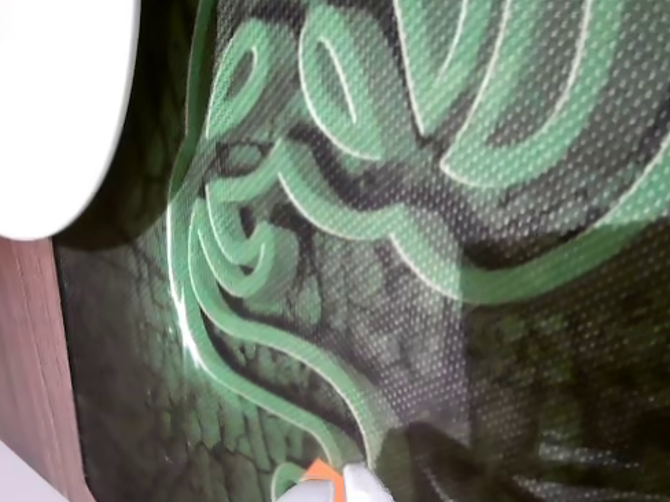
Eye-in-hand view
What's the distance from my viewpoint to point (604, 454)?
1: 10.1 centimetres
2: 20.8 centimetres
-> 1
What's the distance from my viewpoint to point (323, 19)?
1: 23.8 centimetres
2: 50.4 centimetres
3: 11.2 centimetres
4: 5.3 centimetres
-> 3
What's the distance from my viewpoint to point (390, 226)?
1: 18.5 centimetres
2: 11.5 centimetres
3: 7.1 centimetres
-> 2
